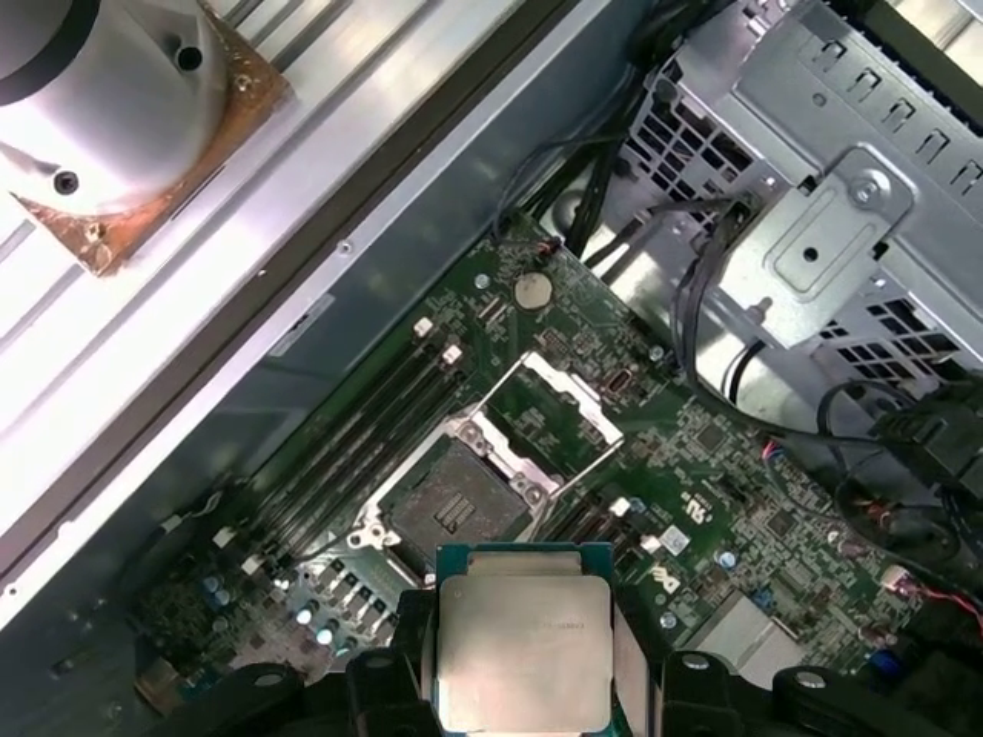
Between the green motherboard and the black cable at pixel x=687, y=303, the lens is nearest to the black cable.
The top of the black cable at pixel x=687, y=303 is 8.7 cm above the table.
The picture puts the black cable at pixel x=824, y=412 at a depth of 31.2 cm.
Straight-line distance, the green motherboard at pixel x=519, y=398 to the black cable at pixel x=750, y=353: 12.8 cm.
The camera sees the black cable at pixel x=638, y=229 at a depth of 34.6 cm.
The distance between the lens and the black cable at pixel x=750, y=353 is 33.1 cm.
